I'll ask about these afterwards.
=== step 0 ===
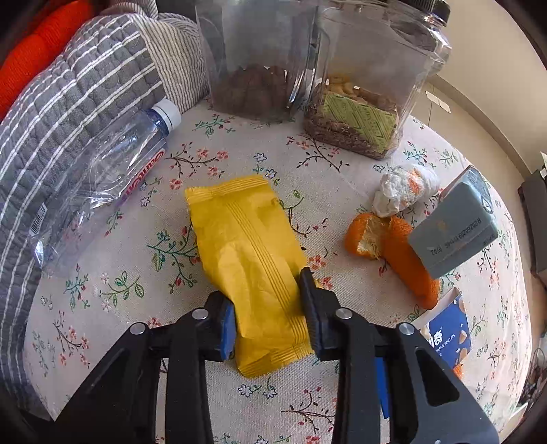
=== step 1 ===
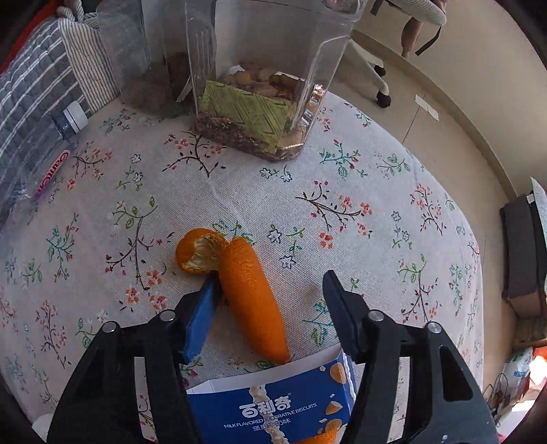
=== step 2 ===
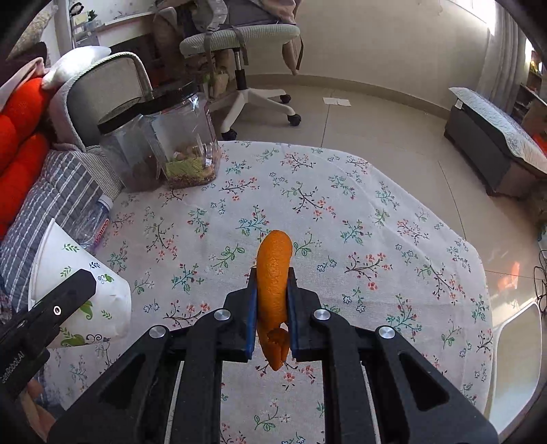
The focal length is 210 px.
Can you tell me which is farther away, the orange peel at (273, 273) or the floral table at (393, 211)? floral table
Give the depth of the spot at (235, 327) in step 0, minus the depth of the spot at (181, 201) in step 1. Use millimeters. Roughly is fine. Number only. -52
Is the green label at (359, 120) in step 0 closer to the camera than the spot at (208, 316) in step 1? Nope
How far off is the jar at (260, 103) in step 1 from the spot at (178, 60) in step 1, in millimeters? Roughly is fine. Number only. 82
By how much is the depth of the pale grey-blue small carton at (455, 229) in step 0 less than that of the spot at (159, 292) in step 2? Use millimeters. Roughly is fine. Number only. 147
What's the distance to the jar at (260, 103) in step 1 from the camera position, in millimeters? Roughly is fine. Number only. 127
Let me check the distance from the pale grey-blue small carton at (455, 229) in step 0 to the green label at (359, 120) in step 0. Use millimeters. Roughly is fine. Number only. 120
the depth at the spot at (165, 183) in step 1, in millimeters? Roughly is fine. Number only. 140
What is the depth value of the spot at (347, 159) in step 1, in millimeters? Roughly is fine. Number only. 175
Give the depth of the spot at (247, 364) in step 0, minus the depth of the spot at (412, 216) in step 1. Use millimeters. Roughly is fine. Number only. -73
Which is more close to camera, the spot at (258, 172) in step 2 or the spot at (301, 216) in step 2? spot at (301, 216) in step 2
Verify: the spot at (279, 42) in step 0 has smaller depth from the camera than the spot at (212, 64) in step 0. Yep
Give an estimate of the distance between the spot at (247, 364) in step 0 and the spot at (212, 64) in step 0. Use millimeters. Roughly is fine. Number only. 235
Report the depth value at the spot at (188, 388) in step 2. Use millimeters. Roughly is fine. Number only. 43
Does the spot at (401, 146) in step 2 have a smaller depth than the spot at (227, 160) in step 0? Nope
